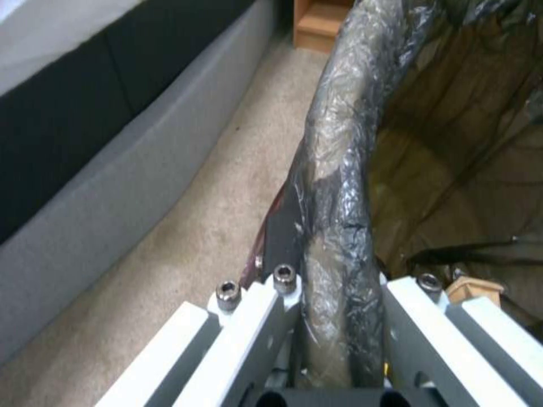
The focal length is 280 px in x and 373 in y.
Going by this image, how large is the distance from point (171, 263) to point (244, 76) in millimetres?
487

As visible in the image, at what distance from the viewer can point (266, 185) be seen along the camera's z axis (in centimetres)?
68.6

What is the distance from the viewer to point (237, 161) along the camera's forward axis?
28.93 inches

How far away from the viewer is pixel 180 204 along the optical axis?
66.0 cm

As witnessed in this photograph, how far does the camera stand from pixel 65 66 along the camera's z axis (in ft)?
1.220

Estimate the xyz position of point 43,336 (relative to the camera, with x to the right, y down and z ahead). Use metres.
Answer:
(-0.418, 0.178, 0.502)

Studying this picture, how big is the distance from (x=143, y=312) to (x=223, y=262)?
0.165 m

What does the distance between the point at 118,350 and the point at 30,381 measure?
0.142m

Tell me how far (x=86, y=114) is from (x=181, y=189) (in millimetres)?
261

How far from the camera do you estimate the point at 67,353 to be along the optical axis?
487 millimetres

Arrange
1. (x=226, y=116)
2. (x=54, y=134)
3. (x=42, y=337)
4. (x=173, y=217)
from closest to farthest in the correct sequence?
(x=54, y=134) < (x=42, y=337) < (x=173, y=217) < (x=226, y=116)

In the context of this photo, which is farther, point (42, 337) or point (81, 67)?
point (42, 337)

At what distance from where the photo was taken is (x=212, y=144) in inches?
29.43

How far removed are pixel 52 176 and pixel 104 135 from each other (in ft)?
0.307

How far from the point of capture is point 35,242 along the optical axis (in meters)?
0.415

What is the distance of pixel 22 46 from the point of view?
294mm

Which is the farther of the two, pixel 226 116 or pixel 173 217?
pixel 226 116

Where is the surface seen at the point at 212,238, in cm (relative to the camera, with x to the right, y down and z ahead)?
(-13.0, 5.2, 61.0)

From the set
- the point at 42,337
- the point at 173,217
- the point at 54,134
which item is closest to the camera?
the point at 54,134

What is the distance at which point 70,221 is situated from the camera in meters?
0.449

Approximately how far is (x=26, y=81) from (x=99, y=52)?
0.339 ft

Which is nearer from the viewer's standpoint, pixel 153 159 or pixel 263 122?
pixel 153 159

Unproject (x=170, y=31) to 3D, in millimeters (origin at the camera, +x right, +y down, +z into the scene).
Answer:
(-196, -254, 531)
